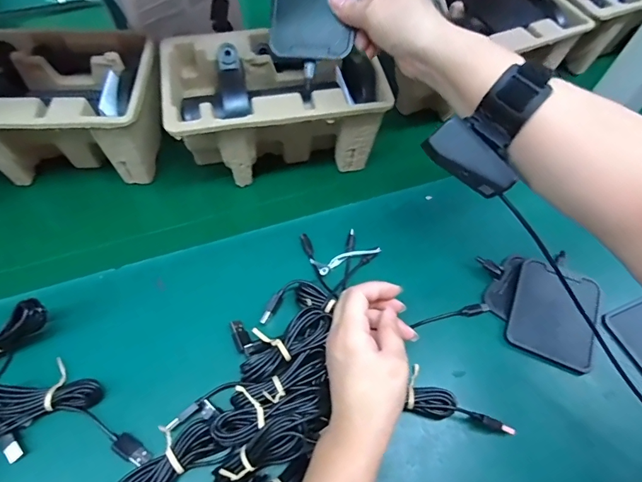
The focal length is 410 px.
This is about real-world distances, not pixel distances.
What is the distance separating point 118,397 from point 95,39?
383 millimetres

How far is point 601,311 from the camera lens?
408mm

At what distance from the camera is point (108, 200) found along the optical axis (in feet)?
1.65

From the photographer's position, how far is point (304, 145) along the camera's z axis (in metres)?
0.48

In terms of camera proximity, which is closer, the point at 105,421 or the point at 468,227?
the point at 105,421

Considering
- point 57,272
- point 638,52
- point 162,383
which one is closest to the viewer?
point 162,383

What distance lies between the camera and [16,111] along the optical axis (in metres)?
0.38

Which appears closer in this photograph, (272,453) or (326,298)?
(272,453)

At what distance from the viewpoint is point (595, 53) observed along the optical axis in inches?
23.43

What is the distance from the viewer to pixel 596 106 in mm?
288

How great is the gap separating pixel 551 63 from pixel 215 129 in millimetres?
439

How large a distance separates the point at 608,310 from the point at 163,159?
1.658 feet

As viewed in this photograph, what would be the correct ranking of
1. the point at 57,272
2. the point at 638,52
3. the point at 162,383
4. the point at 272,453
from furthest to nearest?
the point at 57,272 → the point at 638,52 → the point at 162,383 → the point at 272,453

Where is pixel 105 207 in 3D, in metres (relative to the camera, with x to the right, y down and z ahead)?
(-0.271, -0.042, 0.504)

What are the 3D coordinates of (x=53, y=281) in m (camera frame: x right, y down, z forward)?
(-0.326, 0.049, 0.484)

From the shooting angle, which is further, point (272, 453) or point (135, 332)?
point (135, 332)

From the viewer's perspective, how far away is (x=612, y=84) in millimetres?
468

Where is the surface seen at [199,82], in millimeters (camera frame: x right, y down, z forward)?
(-141, -183, 471)

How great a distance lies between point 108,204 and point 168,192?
0.07 m

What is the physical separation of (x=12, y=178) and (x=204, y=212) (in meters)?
0.21

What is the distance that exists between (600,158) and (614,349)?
0.728ft

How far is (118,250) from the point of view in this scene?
1.694 feet

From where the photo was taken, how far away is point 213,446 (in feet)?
1.03
